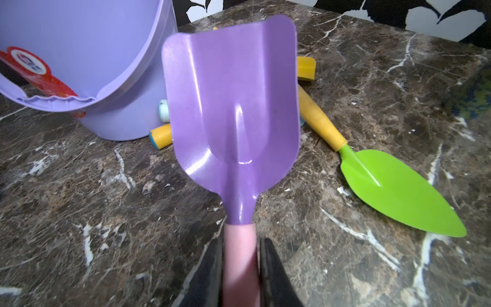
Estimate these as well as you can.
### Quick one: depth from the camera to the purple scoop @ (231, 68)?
9.6 cm

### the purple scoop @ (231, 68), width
6.8 cm

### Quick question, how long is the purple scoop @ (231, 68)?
9.8 cm

